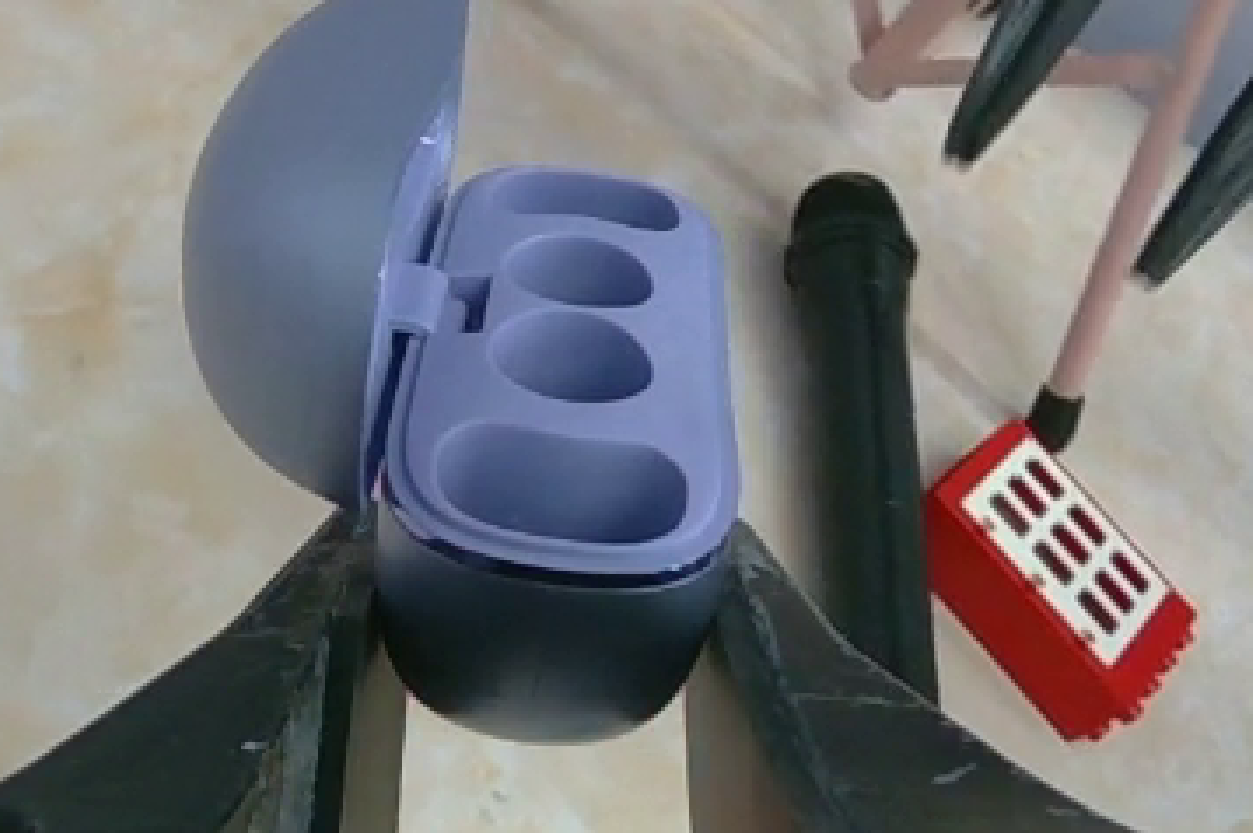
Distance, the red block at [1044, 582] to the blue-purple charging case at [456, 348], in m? 0.442
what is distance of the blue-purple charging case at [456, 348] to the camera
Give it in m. 0.121
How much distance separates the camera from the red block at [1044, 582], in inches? 20.4
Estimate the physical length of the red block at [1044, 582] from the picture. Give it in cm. 10.0
